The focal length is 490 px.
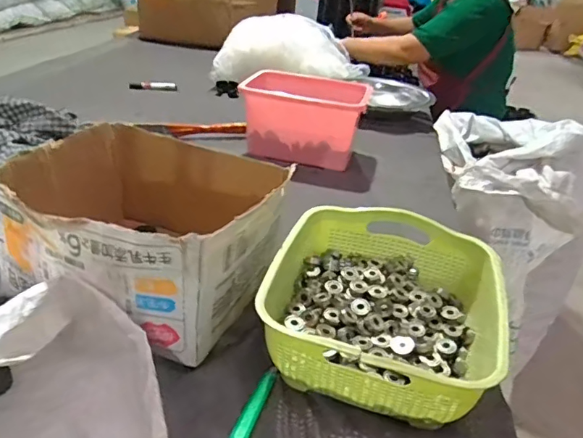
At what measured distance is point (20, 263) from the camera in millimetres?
522

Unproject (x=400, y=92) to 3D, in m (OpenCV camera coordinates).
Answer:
(0.336, -0.391, 1.526)

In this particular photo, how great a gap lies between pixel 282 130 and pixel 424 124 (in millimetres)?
607

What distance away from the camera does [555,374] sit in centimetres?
168.1

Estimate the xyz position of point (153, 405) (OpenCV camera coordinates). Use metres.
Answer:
(-0.125, 0.167, 0.437)

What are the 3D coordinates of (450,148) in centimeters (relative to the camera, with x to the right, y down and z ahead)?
(45.4, -20.2, 141.2)

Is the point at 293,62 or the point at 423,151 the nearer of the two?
the point at 423,151

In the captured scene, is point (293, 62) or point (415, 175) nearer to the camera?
point (415, 175)

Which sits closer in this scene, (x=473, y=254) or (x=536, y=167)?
(x=473, y=254)

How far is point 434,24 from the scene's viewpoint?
1907mm

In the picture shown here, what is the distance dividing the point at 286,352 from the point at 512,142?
4.925 ft

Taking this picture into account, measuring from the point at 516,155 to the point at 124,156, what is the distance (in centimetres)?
102.5

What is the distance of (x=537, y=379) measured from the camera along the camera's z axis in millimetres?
1671

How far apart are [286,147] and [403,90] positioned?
2.144 ft

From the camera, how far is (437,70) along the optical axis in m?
1.99

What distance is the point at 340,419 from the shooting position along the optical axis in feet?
1.64

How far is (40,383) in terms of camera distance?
48.9 cm

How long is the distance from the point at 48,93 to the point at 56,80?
0.08m

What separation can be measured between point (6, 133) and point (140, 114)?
0.56 metres

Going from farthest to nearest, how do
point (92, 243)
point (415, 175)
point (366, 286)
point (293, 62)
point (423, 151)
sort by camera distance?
point (293, 62) > point (423, 151) > point (415, 175) > point (366, 286) > point (92, 243)

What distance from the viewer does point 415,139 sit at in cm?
128.2

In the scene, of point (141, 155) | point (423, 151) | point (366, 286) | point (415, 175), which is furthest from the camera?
point (423, 151)

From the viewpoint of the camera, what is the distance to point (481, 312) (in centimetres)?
57.2
